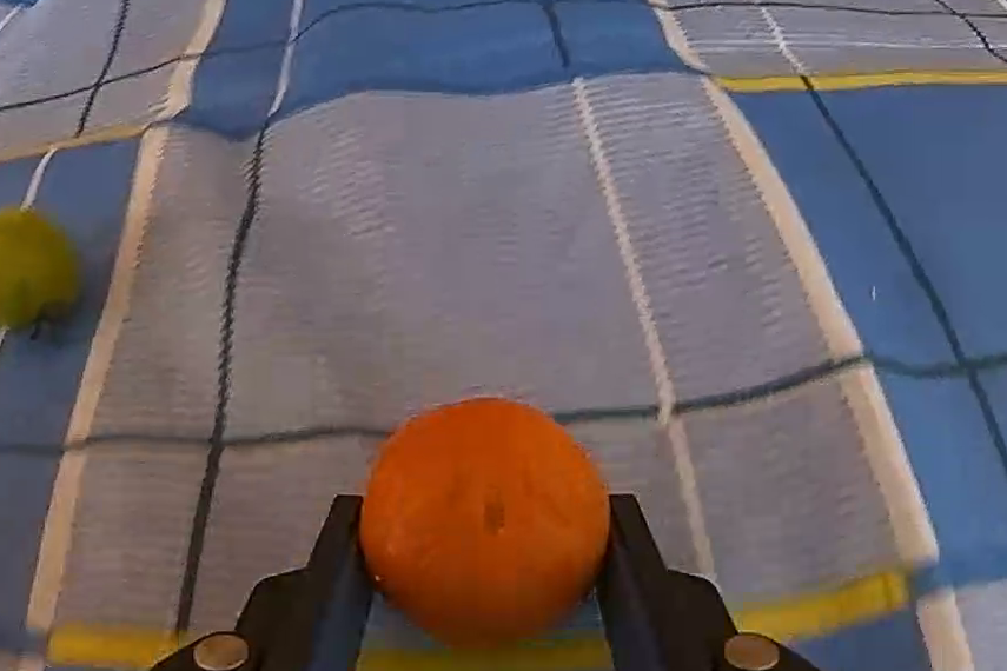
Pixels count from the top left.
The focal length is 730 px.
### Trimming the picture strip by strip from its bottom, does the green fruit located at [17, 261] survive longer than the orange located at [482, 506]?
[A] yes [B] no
[A]

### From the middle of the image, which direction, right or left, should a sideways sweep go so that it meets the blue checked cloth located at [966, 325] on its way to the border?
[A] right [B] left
[A]

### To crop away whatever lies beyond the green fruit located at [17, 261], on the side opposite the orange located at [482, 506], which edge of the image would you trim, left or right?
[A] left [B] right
[A]

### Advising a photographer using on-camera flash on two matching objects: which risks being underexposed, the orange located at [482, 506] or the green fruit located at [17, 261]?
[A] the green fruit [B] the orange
[A]

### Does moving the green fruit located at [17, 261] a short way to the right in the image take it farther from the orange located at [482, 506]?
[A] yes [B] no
[B]

